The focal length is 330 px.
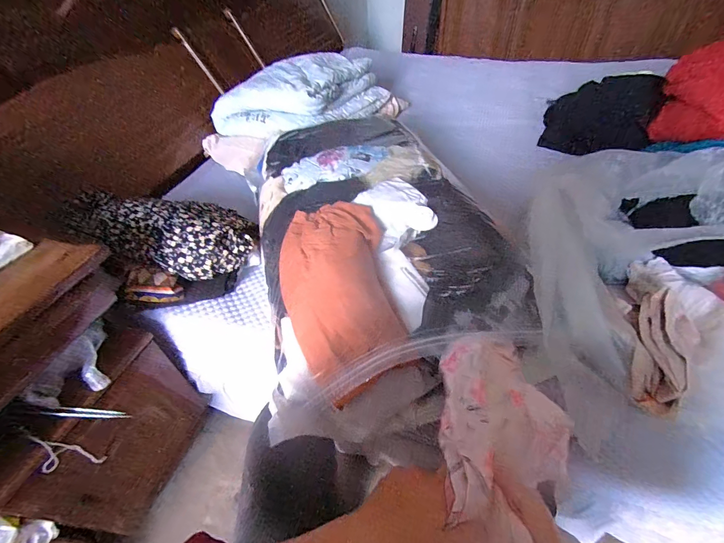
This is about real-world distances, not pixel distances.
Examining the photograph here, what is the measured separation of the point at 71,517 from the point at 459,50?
260.7 cm

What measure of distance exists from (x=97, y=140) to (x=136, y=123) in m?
0.12

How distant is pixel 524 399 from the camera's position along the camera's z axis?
0.37 m

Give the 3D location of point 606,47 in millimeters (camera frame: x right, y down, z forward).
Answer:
(1413, -1292, 1916)

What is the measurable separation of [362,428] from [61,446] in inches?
18.73

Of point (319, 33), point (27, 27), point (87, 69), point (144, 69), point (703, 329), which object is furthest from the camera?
point (319, 33)

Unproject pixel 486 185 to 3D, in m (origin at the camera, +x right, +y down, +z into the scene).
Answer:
(0.399, -0.277, 1.065)

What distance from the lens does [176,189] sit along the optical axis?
36.99 inches

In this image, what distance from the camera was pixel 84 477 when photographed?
581 mm

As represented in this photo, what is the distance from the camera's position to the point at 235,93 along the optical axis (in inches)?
39.19

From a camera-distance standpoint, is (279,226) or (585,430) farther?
(279,226)

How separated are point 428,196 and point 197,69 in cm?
95.8

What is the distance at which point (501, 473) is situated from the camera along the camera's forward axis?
0.32m

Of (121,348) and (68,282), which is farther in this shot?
(121,348)

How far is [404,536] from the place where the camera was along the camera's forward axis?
0.937 ft

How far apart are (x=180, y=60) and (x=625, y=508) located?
59.71 inches

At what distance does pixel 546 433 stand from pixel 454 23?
2400 millimetres

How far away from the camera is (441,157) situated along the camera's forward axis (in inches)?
45.75

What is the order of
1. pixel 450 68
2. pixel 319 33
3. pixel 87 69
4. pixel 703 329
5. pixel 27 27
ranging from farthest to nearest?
pixel 319 33 > pixel 450 68 > pixel 87 69 > pixel 27 27 > pixel 703 329

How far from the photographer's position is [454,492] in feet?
0.97

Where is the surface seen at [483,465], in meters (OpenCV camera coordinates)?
(0.113, 0.180, 0.307)

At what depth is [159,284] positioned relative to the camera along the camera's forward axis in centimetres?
62.7

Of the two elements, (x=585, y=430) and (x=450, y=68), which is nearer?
(x=585, y=430)
